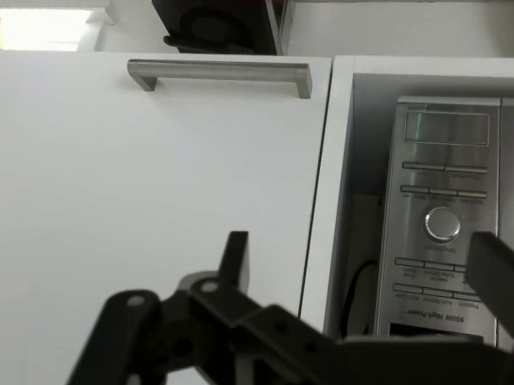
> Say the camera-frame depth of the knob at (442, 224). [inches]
About 12.8 in from the camera.
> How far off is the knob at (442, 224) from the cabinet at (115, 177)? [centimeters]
They're about 29.2 cm apart.
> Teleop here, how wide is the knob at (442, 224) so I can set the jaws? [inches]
1.1 in wide.
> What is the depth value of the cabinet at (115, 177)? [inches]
Somewhere near 15.0 in.
